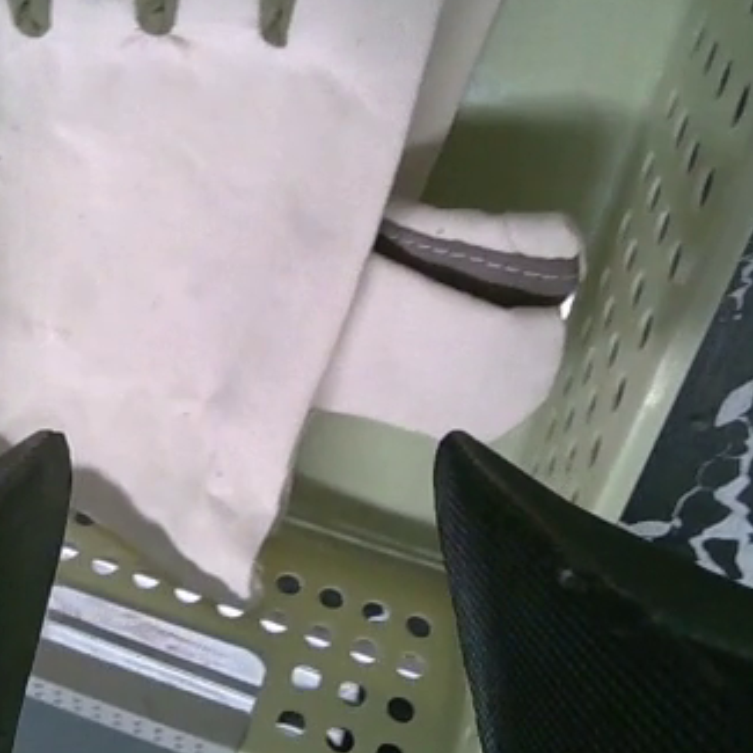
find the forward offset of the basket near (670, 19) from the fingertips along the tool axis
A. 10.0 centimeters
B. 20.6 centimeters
A.
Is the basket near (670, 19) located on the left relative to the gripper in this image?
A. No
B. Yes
A.
